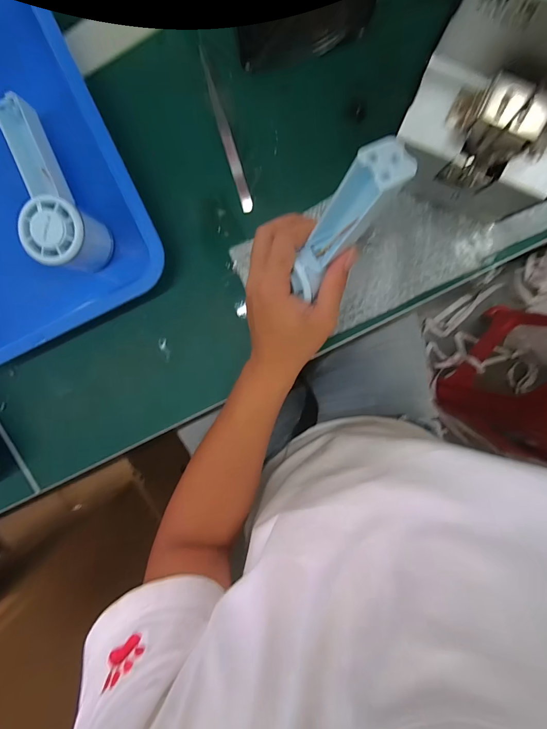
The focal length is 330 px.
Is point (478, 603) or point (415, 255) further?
point (415, 255)

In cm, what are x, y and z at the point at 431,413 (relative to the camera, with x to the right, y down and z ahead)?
(24.4, 7.5, 51.7)

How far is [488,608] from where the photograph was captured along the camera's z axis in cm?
17.7

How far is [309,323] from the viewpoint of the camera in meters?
0.28

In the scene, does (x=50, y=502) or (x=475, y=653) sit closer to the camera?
(x=475, y=653)

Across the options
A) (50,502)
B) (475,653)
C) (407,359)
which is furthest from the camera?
(50,502)

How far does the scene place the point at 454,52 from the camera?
247 millimetres

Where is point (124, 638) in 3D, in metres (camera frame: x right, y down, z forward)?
(-0.112, 0.207, 0.253)

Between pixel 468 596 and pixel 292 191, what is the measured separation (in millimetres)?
343

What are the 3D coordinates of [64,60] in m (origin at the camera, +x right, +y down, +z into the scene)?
(-0.186, -0.270, 0.297)

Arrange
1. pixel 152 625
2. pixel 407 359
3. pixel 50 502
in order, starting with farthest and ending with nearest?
pixel 50 502 → pixel 407 359 → pixel 152 625

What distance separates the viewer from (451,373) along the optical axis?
3.342 feet

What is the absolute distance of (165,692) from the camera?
197 millimetres

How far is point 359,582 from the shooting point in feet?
0.70

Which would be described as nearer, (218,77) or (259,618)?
(259,618)

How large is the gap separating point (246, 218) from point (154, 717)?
37.8 cm

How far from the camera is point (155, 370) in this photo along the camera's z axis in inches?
15.33

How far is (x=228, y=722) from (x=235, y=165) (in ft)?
1.33

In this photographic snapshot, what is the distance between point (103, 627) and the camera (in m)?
0.27

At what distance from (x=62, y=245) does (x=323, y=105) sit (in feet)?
0.87

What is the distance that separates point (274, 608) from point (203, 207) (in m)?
0.34

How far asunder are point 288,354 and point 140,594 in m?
0.23

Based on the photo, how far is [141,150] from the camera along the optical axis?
0.33 meters
